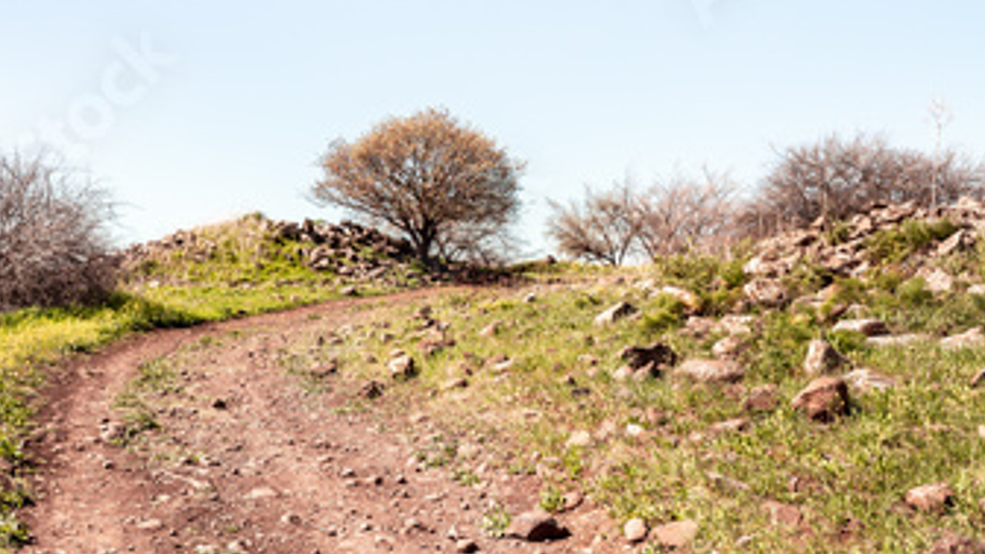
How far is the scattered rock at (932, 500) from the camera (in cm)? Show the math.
Edge pixels: (904, 498), (953, 498)
Actual size ≈ 33.7 cm
Apparent size = 953 - 904 = 49 px
Focal length ≈ 780 px
Depth = focal length * actual size / apparent size = 780 * 33.7 / 49 = 536.4 cm
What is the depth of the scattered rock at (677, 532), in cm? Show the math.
Edge pixels: (650, 536), (698, 530)
Actual size ≈ 36.8 cm
Apparent size = sqrt((698 - 650)^2 + (536 - 530)^2) = 48 px
Depth = focal length * actual size / apparent size = 780 * 36.8 / 48 = 598.0 cm
